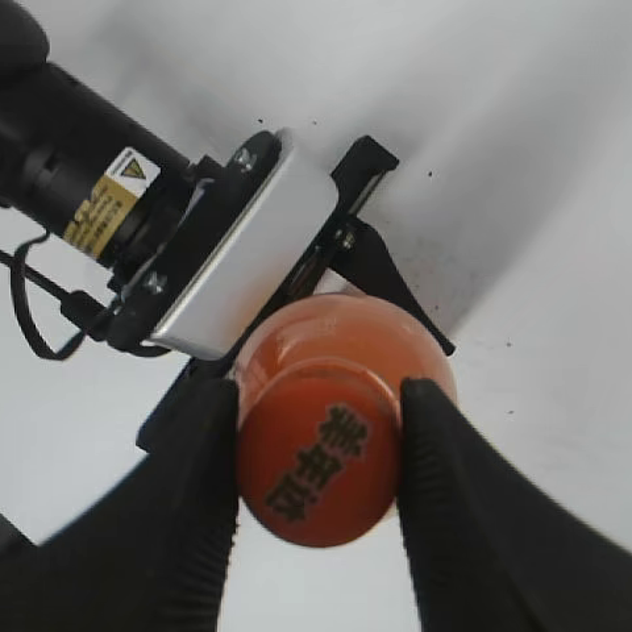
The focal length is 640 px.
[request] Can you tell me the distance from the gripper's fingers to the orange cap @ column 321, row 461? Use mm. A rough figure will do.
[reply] 17 millimeters
